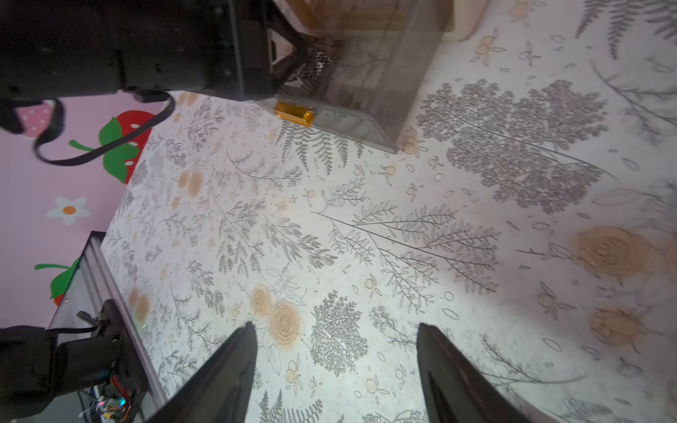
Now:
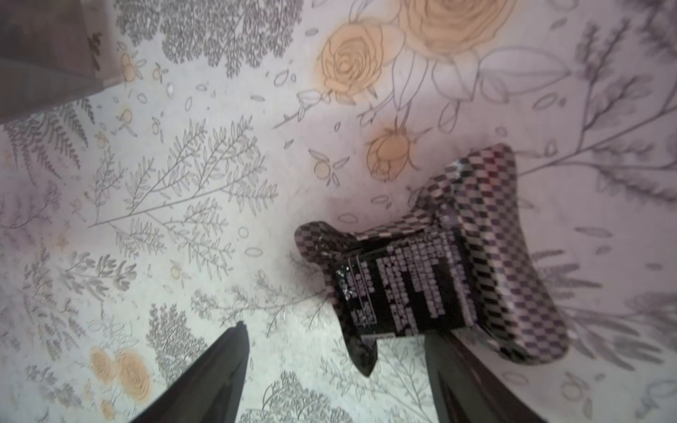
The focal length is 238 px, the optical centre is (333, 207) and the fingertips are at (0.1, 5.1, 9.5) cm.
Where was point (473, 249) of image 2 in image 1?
out of view
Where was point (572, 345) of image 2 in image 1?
out of view
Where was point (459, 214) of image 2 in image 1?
out of view
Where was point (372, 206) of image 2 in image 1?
[580, 350]
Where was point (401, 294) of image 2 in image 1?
out of view
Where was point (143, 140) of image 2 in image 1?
[395, 191]
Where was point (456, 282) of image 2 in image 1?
out of view
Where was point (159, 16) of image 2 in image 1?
[456, 133]
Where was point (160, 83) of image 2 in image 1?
[432, 169]
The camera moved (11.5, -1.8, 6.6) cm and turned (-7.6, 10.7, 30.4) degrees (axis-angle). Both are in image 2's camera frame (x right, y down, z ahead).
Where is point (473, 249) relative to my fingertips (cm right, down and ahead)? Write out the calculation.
Same point in image 1: out of view, so can't triangulate
Depth ≈ 7.6 cm
Right of the camera = (x - centre x) * depth / focal length = (473 - 333) * 7.6 / 238 = 4.5 cm
Down from the camera = (y - centre y) * depth / focal length = (249 - 207) * 7.6 / 238 = 1.3 cm
Offset = (right, down, depth) - fingertips = (4.5, 1.3, 7.6) - (0.1, 5.1, 9.5) = (4.4, -3.8, -1.9) cm
If I closed now, would that point be between the fingertips? no
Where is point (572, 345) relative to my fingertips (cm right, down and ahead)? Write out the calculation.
Same point in image 1: out of view, so can't triangulate
Depth ≈ 8.3 cm
Right of the camera ≈ 8.3 cm
Down from the camera ≈ 4.5 cm
Offset = (right, down, depth) - fingertips = (8.3, 4.5, 8.3) - (0.1, 5.1, 9.5) = (8.2, -0.6, -1.2) cm
If I closed now, would that point be between the fingertips? no
